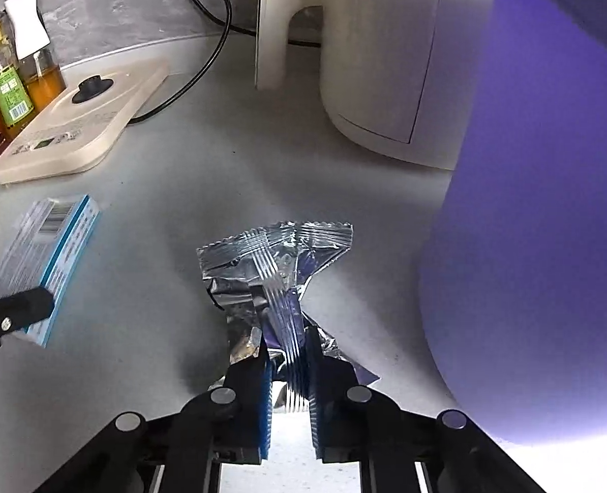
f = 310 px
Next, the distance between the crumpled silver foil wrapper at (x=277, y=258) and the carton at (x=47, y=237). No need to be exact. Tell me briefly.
Looks like 156 millimetres.

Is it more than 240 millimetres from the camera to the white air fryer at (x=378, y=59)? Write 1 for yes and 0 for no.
0

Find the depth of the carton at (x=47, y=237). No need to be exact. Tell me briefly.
The carton at (x=47, y=237) sits about 149 millimetres away.

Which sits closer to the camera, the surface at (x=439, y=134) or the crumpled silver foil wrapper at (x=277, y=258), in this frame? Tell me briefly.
Should be the crumpled silver foil wrapper at (x=277, y=258).

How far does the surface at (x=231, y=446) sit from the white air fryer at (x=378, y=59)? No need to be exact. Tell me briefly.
About 209 millimetres apart.

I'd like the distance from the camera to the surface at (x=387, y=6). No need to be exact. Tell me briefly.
I'd estimate 138 millimetres.

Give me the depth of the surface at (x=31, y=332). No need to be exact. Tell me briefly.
Roughly 121 millimetres from the viewpoint.

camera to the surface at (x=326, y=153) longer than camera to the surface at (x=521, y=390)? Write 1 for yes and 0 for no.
1

